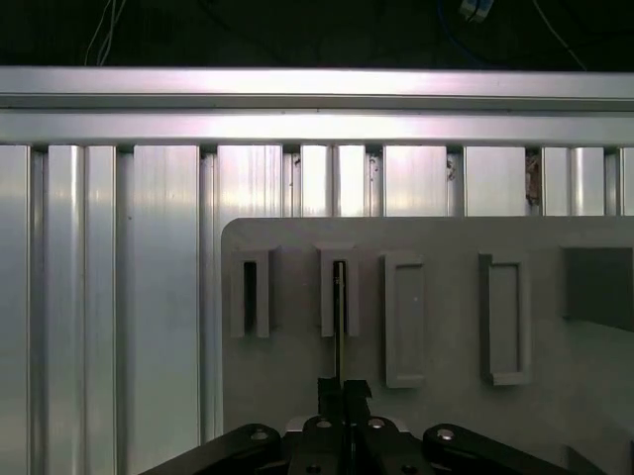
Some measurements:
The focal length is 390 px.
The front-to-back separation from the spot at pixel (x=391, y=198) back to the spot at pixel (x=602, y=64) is 86.7 centimetres.
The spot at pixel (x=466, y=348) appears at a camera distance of 18.2 centimetres.
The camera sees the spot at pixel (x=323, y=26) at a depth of 102.3 centimetres.
